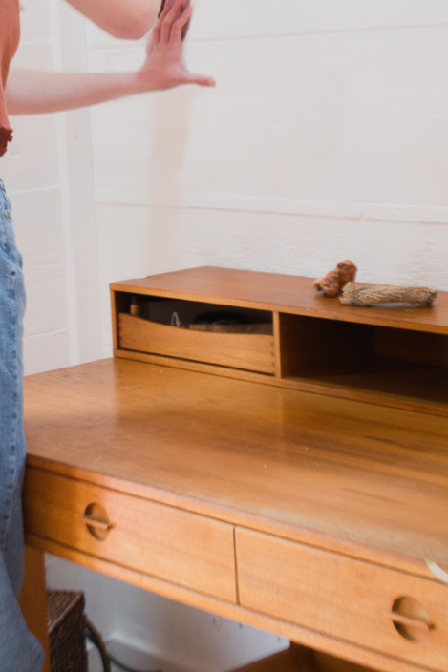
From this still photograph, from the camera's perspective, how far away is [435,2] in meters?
1.80

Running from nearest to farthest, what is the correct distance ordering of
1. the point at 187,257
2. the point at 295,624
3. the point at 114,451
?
1. the point at 295,624
2. the point at 114,451
3. the point at 187,257

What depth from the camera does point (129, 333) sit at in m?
2.06

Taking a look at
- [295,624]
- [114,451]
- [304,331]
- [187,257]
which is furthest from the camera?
[187,257]

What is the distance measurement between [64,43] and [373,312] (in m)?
1.03

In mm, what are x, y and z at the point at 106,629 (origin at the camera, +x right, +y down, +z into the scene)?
(-256, 641, 2587)

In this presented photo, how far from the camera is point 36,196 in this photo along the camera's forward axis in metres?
2.39

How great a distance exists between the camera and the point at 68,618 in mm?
2139

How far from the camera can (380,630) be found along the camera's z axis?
46.9 inches

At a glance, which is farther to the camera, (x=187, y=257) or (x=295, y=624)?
(x=187, y=257)

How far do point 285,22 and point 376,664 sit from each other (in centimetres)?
118

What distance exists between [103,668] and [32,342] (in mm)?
689

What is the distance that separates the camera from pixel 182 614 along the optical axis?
7.96 ft

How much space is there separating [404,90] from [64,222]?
0.84 m

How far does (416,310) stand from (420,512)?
466 millimetres

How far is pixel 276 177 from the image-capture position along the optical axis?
2088 mm

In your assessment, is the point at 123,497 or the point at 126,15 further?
the point at 126,15

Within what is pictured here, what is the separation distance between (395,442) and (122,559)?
1.23 ft

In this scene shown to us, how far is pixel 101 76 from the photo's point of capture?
202cm

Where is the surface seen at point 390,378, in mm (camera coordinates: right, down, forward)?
(245, 63, 1776)

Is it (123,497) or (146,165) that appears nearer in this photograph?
(123,497)

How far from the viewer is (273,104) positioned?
206 centimetres

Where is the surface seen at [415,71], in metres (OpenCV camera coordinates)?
(0.29, -0.41, 1.85)
